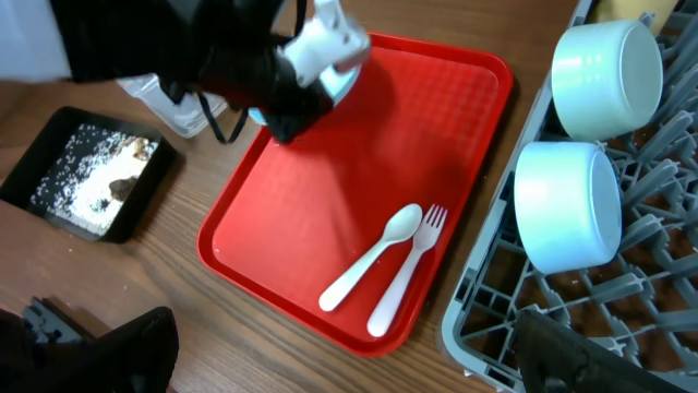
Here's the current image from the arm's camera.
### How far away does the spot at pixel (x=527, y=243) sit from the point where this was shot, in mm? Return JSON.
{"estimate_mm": 275}

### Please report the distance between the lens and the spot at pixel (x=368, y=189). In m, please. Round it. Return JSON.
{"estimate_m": 0.44}

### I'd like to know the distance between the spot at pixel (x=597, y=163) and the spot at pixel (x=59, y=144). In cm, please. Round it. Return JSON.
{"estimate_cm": 77}

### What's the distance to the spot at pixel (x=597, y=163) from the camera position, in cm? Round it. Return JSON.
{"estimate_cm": 27}

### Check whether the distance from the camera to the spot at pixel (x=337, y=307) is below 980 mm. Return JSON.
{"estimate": true}

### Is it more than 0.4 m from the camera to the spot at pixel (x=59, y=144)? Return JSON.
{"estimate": true}

